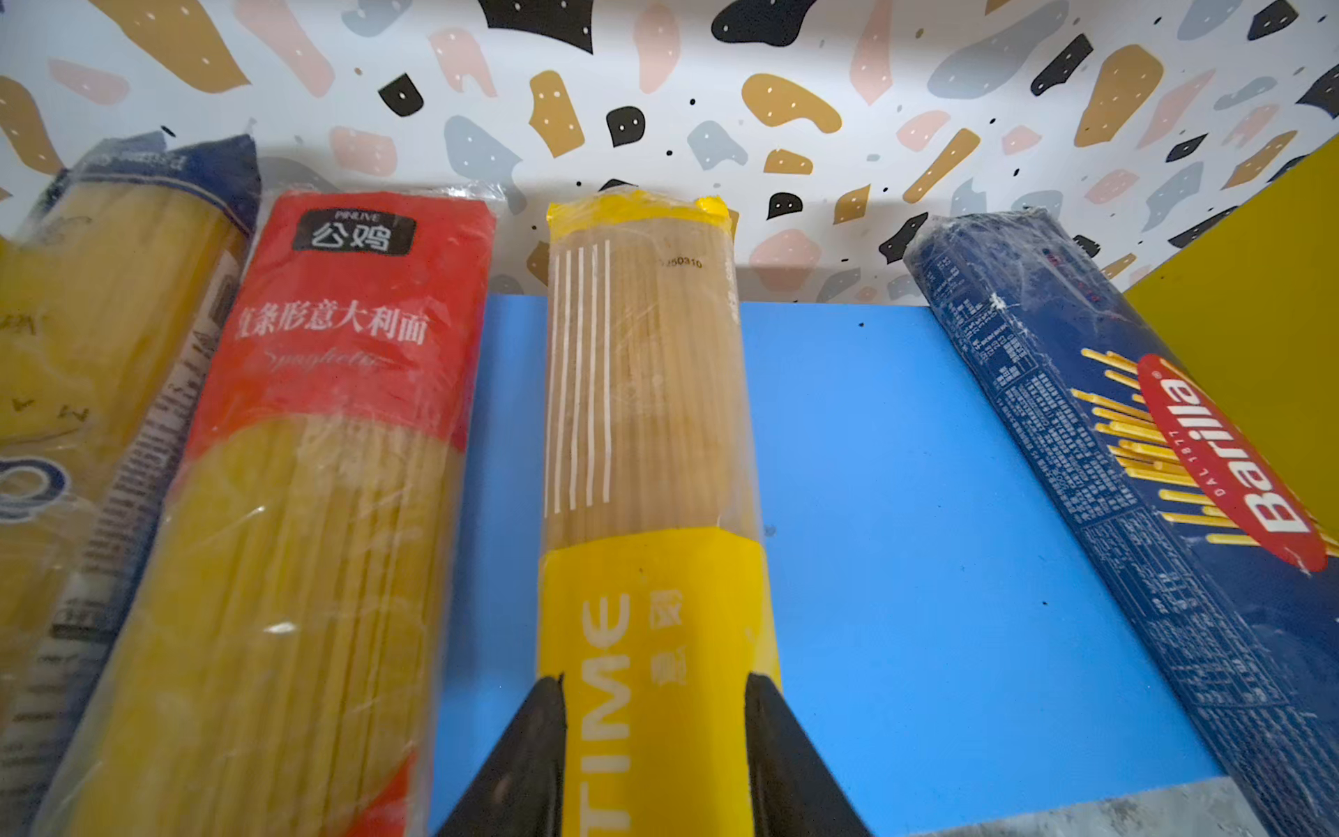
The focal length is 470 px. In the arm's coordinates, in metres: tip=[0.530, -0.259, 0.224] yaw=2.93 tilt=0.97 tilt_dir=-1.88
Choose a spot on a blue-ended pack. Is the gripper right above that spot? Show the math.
Blue-ended pack: at (1211, 553)
Going straight down, the gripper lands at: (643, 714)
Offset right in the picture ≈ 0.197 m
Offset up in the picture ≈ 0.043 m
Picture right, in the arm's axes = (cos(yaw), sin(yaw)) = (cos(2.93), sin(2.93)) = (-0.978, 0.210)
Picture up, in the arm's axes = (-sin(yaw), cos(yaw)) = (-0.210, -0.978)
Move = offset right × picture right + offset up × picture up = 0.197 × (-0.978, 0.210) + 0.043 × (-0.210, -0.978) = (-0.202, -0.001) m
New position = tip + move = (0.530, -0.259) + (-0.202, -0.001) = (0.328, -0.260) m
Distance to move = √((-0.202)² + (-0.001)²) = 0.202 m
Lined up (within 0.02 m)? 0.202 ≥ 0.02, so no
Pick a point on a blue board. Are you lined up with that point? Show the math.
Blue board: at (978, 695)
Going straight down, the gripper lands at: (643, 714)
Offset right in the picture ≈ 0.125 m
Offset up in the picture ≈ 0.004 m
Picture right, in the arm's axes = (cos(yaw), sin(yaw)) = (cos(2.93), sin(2.93)) = (-0.978, 0.210)
Picture up, in the arm's axes = (-sin(yaw), cos(yaw)) = (-0.210, -0.978)
Move = offset right × picture right + offset up × picture up = 0.125 × (-0.978, 0.210) + 0.004 × (-0.210, -0.978) = (-0.123, 0.022) m
New position = tip + move = (0.530, -0.259) + (-0.123, 0.022) = (0.407, -0.237) m
Distance to move = √((-0.123)² + 0.022²) = 0.125 m
Lined up (within 0.02 m)? 0.125 ≥ 0.02, so no
